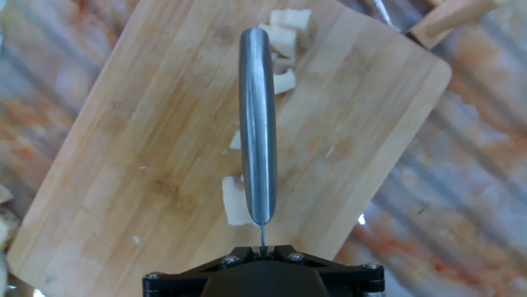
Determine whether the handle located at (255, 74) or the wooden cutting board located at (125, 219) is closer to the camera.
handle

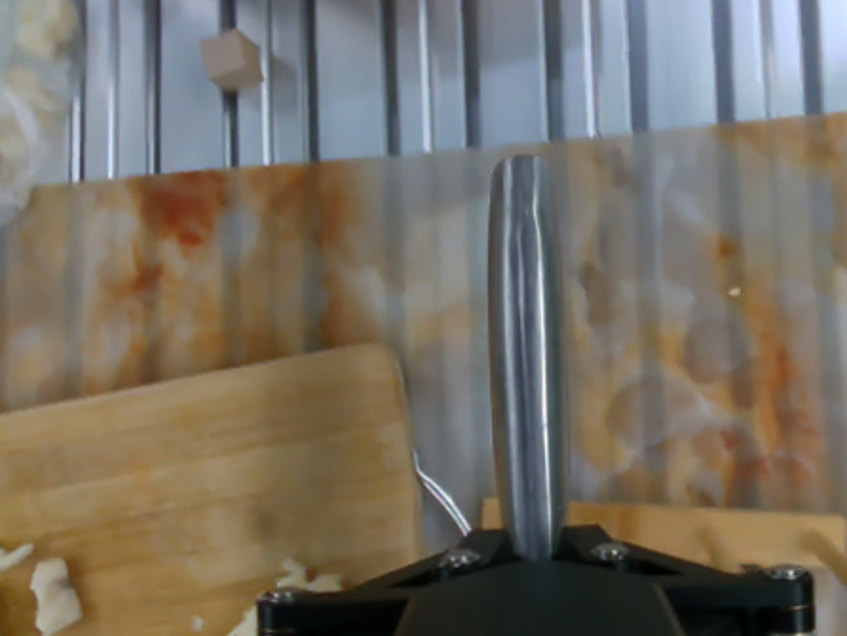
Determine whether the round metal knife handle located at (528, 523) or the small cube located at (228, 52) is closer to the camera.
round metal knife handle

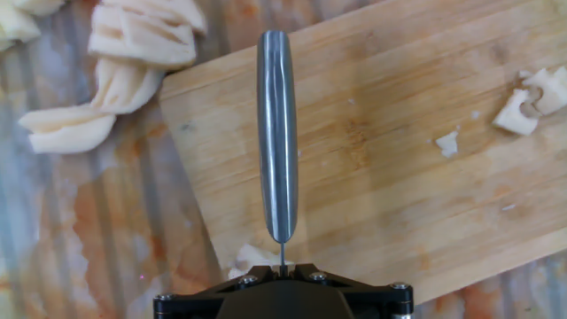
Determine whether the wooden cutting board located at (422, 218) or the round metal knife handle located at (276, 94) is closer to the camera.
round metal knife handle

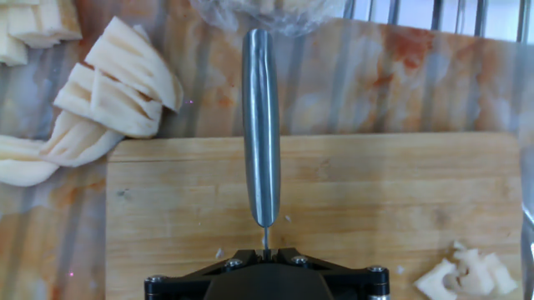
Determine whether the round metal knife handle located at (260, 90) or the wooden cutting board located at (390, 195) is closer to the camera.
round metal knife handle

